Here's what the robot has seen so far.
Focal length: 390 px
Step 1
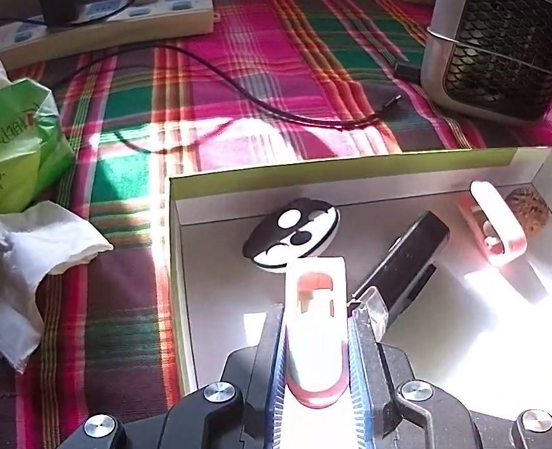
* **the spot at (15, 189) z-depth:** 7 inches
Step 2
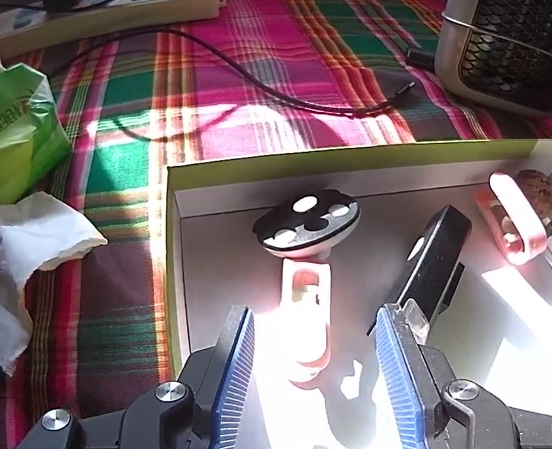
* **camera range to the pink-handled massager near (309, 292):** 6 inches
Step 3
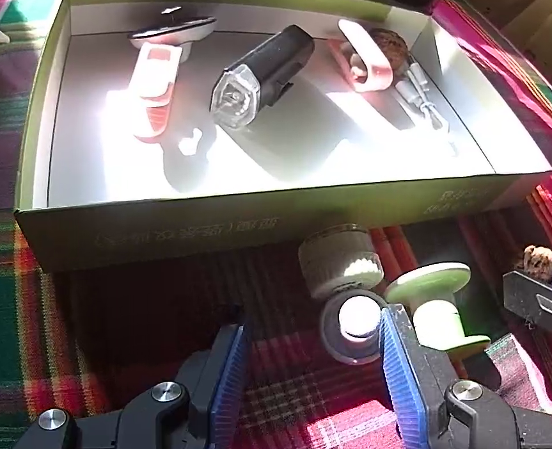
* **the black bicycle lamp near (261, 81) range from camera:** 6 inches
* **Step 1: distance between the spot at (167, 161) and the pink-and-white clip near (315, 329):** 6 inches
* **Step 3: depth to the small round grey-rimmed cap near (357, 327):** 5 inches
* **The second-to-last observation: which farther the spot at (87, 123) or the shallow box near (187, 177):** the spot at (87, 123)
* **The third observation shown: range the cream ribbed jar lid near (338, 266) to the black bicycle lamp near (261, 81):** 3 inches
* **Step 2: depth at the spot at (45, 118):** 7 inches
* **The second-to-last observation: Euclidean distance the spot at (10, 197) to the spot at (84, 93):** 4 inches
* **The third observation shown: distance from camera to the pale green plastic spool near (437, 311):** 5 inches
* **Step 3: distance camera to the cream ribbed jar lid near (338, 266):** 5 inches
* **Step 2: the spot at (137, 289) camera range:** 7 inches
